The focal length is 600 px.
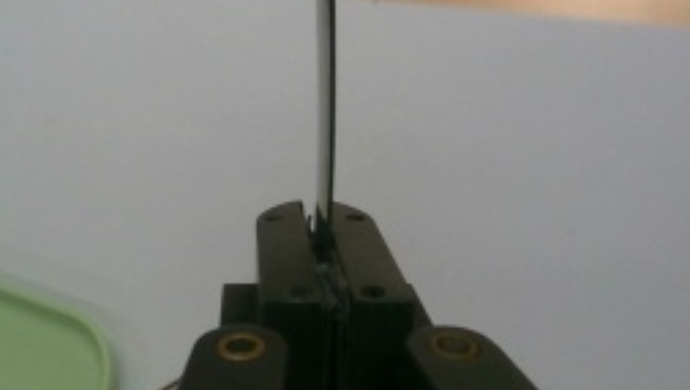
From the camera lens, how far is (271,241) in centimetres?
9.8

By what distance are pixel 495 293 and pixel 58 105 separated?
0.847 feet

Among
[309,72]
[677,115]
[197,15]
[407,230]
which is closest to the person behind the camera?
[407,230]

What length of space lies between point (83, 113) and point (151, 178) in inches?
2.81

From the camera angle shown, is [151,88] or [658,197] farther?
[151,88]

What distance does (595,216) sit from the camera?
26.3 cm

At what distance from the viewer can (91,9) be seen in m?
0.38

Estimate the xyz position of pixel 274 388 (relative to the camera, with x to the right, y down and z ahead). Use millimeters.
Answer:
(-8, 21, 63)

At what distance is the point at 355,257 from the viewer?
0.09 meters

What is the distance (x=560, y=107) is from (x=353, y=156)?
0.327 ft

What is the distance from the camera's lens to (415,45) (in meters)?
0.33

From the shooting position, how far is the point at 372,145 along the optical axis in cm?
29.3

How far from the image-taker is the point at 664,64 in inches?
12.11

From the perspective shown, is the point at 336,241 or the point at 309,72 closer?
the point at 336,241

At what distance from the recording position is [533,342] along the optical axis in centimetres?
23.4

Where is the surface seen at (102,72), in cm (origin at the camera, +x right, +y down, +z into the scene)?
(-14.5, -7.4, 34.2)

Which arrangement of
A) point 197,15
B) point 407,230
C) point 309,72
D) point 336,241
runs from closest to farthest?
point 336,241 < point 407,230 < point 309,72 < point 197,15

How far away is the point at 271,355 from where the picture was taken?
0.226ft

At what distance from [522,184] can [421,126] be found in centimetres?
5.5

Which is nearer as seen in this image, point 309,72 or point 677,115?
point 677,115

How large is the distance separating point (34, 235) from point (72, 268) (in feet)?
0.11

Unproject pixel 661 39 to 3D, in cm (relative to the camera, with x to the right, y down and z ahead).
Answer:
(15.3, -7.6, 31.7)
